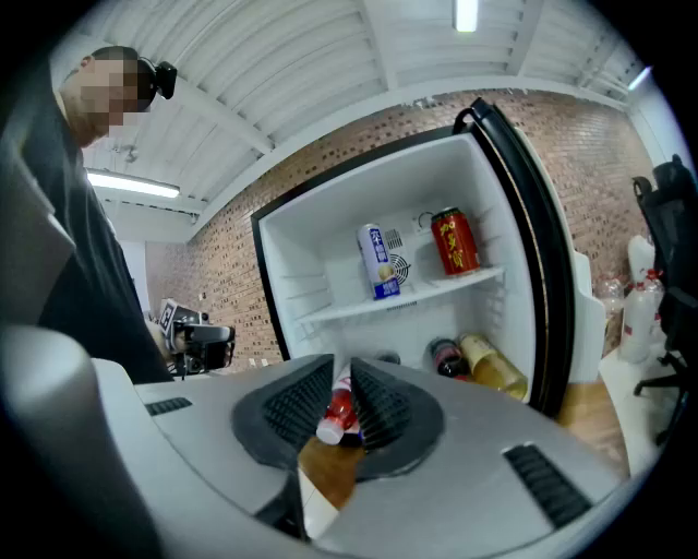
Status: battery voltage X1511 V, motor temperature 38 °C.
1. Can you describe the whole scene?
A gripper points toward an open mini fridge that holds several drinks. A person in dark clothing stands on the left, and a black chair is on the right. Behind them is a brick wall under a white ceiling with bright lights.
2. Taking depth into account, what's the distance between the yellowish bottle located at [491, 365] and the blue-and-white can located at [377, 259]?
Approximately 0.287 meters
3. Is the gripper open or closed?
The gripper is slightly open, with a narrow gap between its two dark jaws.
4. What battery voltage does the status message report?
The reported battery voltage is X1511 V.
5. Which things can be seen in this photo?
An open small fridge, drink cans, bottles, a gripper, a person, a black office chair and a brick wall are in view.
